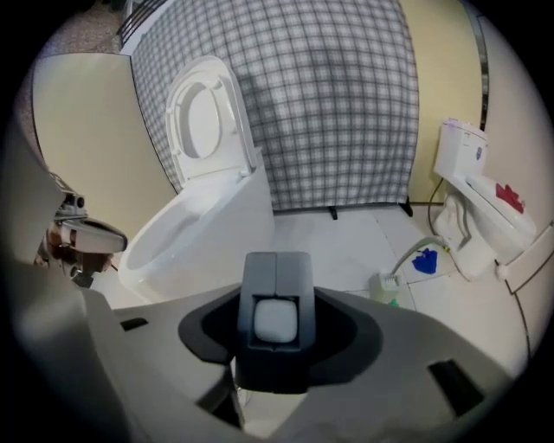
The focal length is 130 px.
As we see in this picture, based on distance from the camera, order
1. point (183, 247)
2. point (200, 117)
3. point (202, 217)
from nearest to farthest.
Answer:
point (183, 247), point (202, 217), point (200, 117)

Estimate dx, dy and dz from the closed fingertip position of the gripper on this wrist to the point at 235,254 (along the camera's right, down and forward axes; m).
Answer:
(-0.127, 0.056, 0.293)

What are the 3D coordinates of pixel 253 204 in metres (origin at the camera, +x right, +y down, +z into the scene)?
(-0.095, -0.063, 0.499)

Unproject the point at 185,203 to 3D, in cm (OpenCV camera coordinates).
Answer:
(-39.5, -7.3, 48.9)

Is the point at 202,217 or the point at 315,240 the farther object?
the point at 315,240

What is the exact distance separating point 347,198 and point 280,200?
445mm

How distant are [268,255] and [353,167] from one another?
78.1 centimetres

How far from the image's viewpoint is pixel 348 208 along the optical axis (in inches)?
34.27

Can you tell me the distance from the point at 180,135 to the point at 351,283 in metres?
0.995

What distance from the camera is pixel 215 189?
1.522 feet

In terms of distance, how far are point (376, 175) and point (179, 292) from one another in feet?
3.247

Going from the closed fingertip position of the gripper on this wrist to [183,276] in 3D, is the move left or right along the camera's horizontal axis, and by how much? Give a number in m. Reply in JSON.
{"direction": "left", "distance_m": 0.188}

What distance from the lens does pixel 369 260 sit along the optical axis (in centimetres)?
55.5

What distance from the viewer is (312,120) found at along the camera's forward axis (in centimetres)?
53.7

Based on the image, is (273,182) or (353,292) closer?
(353,292)

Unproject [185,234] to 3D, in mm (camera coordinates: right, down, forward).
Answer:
(-212, 31, 264)

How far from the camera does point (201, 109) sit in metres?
0.400

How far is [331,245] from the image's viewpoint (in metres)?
0.678

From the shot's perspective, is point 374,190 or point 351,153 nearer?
point 351,153

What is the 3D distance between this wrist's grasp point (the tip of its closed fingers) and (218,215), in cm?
25.7

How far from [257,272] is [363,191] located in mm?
882

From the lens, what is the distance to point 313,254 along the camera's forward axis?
25.98 inches

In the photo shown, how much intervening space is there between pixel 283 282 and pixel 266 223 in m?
0.585

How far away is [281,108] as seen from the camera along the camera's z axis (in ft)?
1.700

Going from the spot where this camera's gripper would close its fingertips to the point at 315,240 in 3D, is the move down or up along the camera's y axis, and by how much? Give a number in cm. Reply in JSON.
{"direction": "down", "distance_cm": 6.2}

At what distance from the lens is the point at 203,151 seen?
1.635 ft

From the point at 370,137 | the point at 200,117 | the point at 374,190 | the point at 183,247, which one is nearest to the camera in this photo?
the point at 183,247
